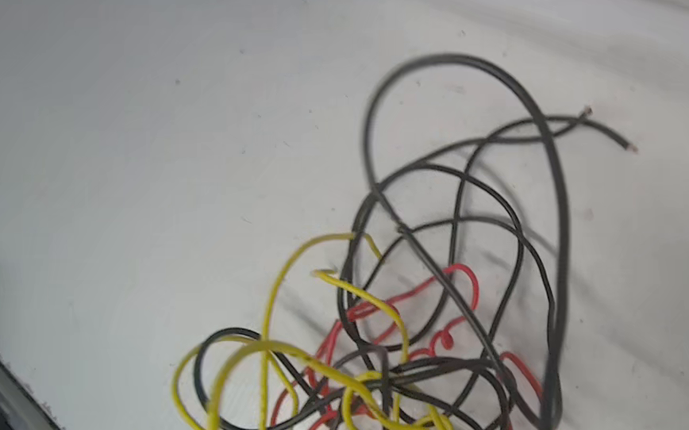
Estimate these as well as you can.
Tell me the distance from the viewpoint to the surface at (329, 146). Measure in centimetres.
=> 32.8
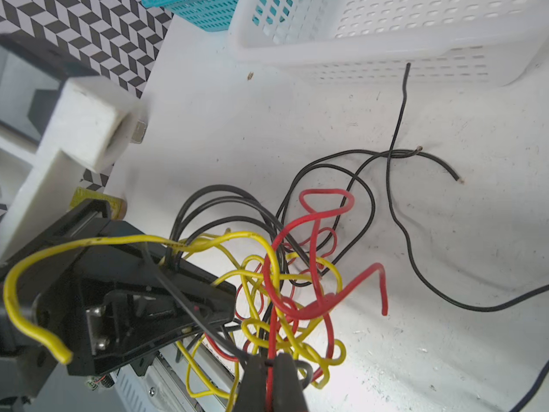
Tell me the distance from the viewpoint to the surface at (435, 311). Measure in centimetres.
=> 22.6
